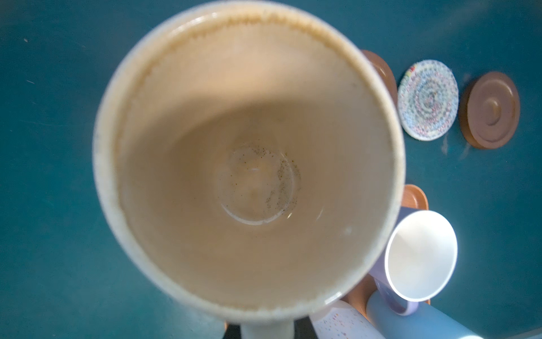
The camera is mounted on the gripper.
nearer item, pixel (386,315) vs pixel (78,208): Pixel (78,208).
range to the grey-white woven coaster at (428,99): 10.8 in.
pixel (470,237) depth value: 12.5 in.
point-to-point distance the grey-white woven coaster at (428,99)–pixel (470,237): 9.0 in.
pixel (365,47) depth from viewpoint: 10.1 in.
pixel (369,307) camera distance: 10.8 in.
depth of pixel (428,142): 11.4 in.
